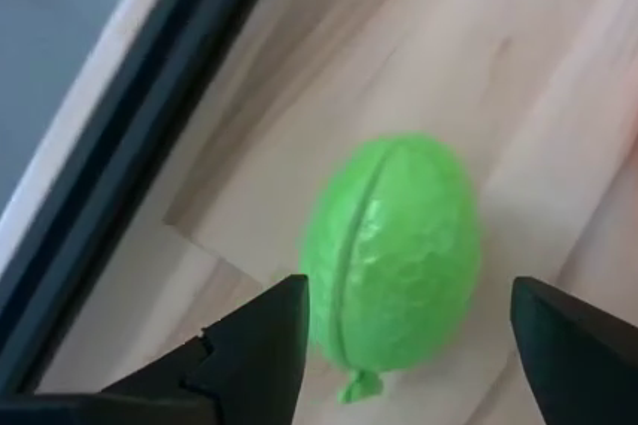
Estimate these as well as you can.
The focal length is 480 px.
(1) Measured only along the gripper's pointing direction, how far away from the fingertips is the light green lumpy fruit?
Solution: 0.5 inches.
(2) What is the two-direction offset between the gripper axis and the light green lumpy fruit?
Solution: 0.2 inches to the left, then 0.3 inches up.
